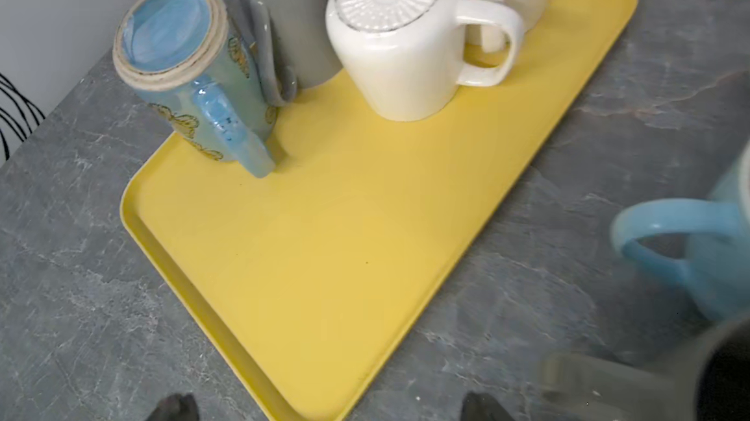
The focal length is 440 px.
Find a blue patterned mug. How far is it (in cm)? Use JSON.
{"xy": [184, 71], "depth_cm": 27.6}
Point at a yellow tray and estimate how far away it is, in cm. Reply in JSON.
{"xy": [325, 251], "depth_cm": 31.2}
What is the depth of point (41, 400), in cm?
33.8
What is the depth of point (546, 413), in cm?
23.2
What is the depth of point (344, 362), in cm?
27.3
